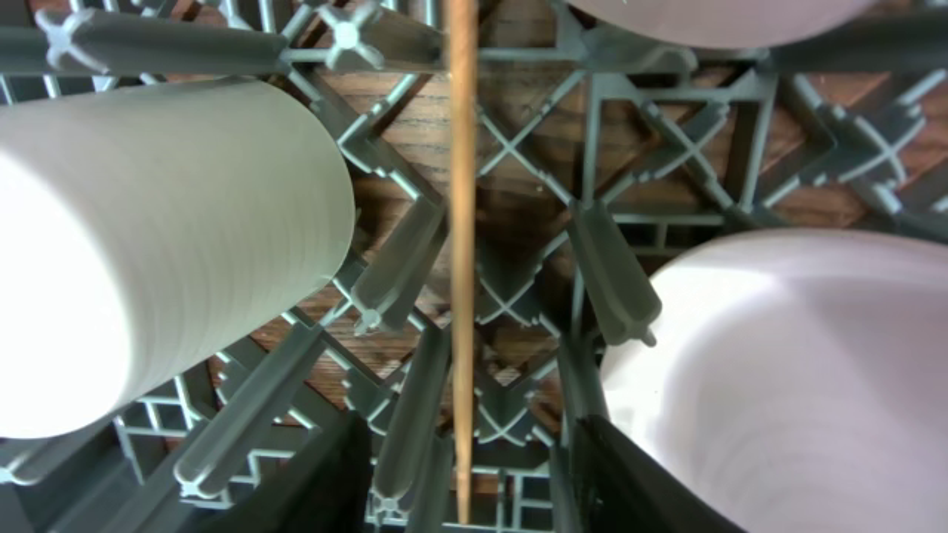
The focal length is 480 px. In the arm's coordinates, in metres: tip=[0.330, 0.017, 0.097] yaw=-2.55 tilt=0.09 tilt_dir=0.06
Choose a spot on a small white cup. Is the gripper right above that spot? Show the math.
Small white cup: at (148, 253)
Spot straight below the gripper: (487, 282)
Gap right in the picture: about -0.056 m
Gap up in the picture: about 0.038 m
Picture right, in the arm's axes = (cos(yaw), sin(yaw)) = (cos(-2.55), sin(-2.55)) = (-0.830, -0.558)
Picture up, in the arm's axes = (-sin(yaw), cos(yaw)) = (0.558, -0.830)
Move = gap right * picture right + gap up * picture up = -0.056 * (-0.830, -0.558) + 0.038 * (0.558, -0.830) = (0.068, 0.000) m
New position = tip + move = (0.330, 0.017) + (0.068, 0.000) = (0.398, 0.017) m
Length of the move = sqrt(0.068^2 + 0.000^2) = 0.068 m
Lined up (within 0.02 m)? 0.068 >= 0.02, so no
